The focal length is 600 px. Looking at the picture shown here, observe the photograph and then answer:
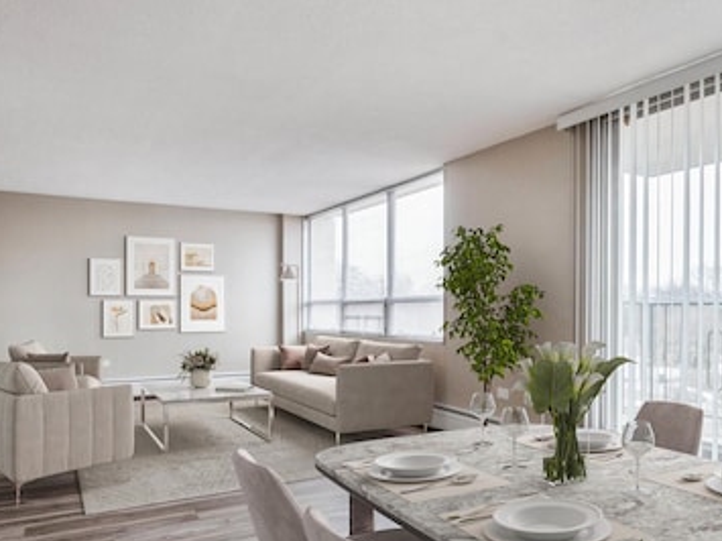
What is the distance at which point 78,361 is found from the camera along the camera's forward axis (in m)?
5.99

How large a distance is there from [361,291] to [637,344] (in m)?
3.99

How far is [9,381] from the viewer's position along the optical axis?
11.9ft

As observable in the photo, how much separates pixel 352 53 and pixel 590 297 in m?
2.32

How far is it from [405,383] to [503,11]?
3276 millimetres

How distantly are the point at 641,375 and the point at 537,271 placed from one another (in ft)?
3.74

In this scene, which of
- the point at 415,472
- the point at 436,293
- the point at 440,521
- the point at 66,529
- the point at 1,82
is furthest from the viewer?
the point at 436,293

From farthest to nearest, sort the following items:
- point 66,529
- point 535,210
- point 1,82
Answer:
point 535,210 → point 1,82 → point 66,529

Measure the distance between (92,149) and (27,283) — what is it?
283 centimetres

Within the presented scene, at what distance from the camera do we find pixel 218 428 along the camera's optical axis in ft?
18.2

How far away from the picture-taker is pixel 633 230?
3.94 meters

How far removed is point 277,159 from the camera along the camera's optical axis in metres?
5.58

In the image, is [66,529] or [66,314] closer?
[66,529]

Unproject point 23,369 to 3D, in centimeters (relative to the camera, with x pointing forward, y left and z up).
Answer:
(360, 208, -61)

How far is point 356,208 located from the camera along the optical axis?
7.55 metres

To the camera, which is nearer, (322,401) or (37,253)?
(322,401)

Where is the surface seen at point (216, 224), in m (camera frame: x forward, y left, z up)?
(8.33, 2.01, 0.62)

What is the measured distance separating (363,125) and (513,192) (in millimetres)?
1363

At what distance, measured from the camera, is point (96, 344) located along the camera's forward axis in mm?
7440

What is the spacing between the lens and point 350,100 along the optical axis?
13.3ft

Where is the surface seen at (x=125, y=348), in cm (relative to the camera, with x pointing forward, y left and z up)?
(759, 304, -102)

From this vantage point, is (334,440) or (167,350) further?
(167,350)

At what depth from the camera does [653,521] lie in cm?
139
